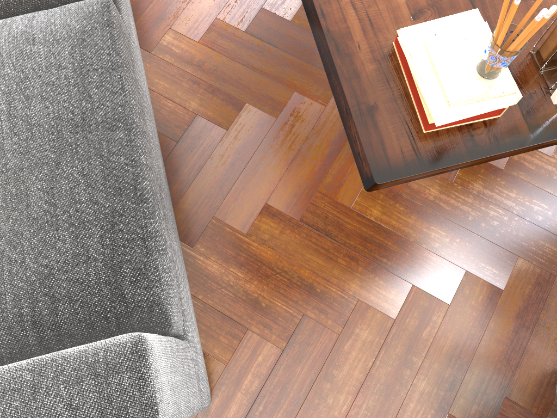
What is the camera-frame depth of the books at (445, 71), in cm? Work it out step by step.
Edge pixels: (440, 18), (476, 116)
Real size across the view ≈ 20.2 cm
Size in pixels = √((476 − 440)² + (116 − 18)²) = 104 px
Focal length ≈ 480 px
Depth = focal length × real size ÷ size in pixels = 480 × 20.2 ÷ 104 = 93.2 cm
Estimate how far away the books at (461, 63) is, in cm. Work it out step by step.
Edge pixels: (455, 26), (484, 100)
Real size across the view ≈ 15.1 cm
Size in pixels = √((484 − 455)² + (100 − 26)²) = 79 px
Depth = focal length × real size ÷ size in pixels = 480 × 15.1 ÷ 79 = 91.7 cm
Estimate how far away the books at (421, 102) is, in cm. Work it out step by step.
Edge pixels: (393, 42), (503, 113)
Real size across the view ≈ 26.3 cm
Size in pixels = √((503 − 393)² + (113 − 42)²) = 131 px
Depth = focal length × real size ÷ size in pixels = 480 × 26.3 ÷ 131 = 96.4 cm
